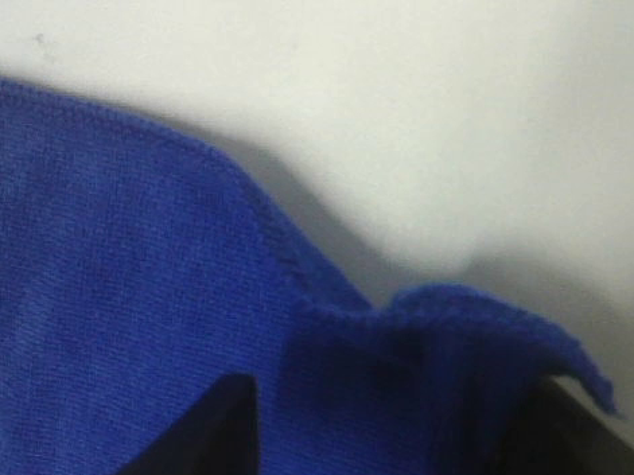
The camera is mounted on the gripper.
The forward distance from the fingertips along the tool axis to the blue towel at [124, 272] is 2.7 cm.
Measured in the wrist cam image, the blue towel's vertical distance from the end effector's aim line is 1.8 cm up.
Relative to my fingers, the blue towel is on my left.
